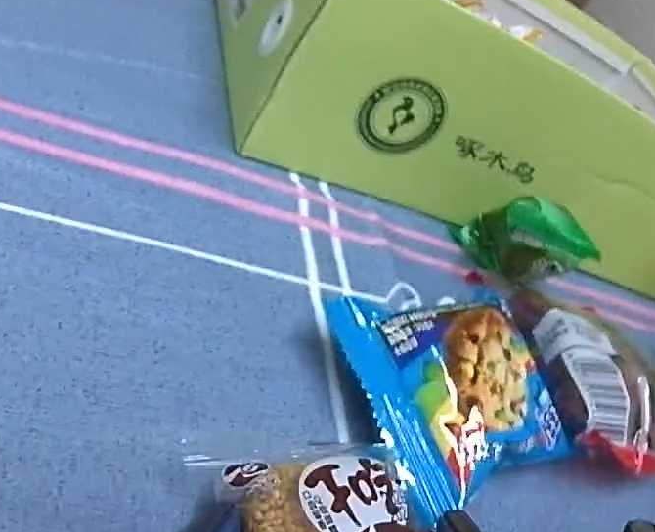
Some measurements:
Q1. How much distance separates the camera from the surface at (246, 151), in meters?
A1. The surface at (246, 151) sits about 0.277 m away.

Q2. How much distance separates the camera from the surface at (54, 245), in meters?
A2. The surface at (54, 245) sits about 0.200 m away.

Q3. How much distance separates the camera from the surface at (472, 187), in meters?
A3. The surface at (472, 187) sits about 0.313 m away.

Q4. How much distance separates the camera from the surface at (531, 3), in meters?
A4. The surface at (531, 3) sits about 0.423 m away.

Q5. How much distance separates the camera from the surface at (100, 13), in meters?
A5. The surface at (100, 13) sits about 0.301 m away.

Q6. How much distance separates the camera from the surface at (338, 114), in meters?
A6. The surface at (338, 114) sits about 0.273 m away.

